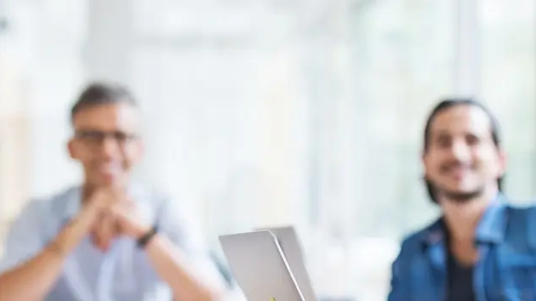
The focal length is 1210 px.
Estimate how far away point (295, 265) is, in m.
1.32
